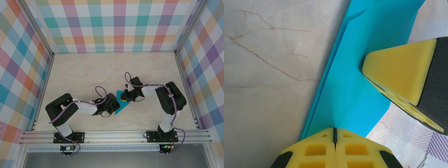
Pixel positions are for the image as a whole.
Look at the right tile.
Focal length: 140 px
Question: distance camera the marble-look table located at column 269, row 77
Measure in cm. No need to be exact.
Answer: about 6 cm

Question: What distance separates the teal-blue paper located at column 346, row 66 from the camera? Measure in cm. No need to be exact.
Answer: about 8 cm

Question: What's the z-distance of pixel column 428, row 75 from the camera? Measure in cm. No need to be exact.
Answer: about 7 cm

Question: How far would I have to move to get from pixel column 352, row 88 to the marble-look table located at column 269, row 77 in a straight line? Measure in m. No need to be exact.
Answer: about 0.05 m

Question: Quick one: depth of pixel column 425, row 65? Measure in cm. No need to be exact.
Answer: about 7 cm

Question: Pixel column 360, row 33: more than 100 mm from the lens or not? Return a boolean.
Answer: false

